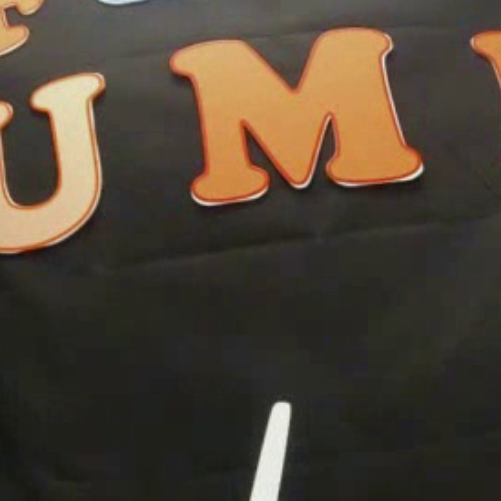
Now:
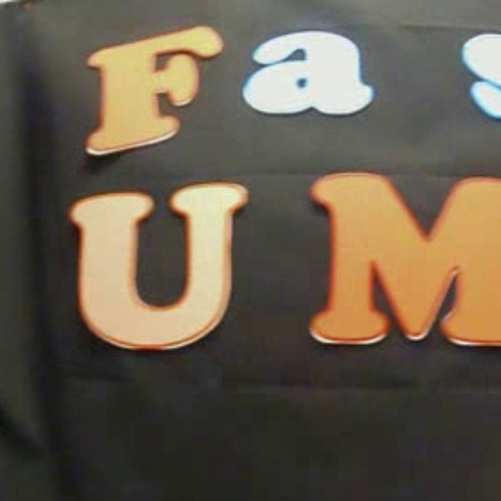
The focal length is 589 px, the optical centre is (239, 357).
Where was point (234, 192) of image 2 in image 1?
[91, 80]
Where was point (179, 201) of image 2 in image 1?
[38, 100]
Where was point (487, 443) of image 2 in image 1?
[395, 288]
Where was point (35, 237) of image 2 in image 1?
out of view
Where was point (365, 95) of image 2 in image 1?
out of view
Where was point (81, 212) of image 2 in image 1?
out of view
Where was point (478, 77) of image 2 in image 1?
out of view
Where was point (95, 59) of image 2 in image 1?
out of view
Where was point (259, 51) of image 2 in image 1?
out of view
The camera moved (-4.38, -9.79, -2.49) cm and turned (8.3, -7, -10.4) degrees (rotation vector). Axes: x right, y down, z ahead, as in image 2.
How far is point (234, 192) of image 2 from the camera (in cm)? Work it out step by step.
Match in image 1: (91, 80)
Lens distortion: too large to triangulate
Estimated depth ~ 97.3 cm
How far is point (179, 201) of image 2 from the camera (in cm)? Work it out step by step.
Match in image 1: (38, 100)
Lens distortion: too large to triangulate
Estimated depth ~ 99.4 cm
